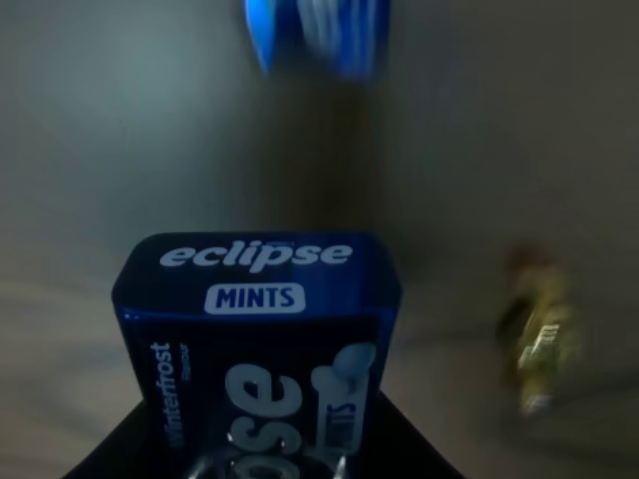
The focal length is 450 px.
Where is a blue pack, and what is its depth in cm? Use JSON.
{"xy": [255, 311], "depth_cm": 5.4}
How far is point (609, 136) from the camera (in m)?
0.146
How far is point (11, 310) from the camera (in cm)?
17.4
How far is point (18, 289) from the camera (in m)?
0.171
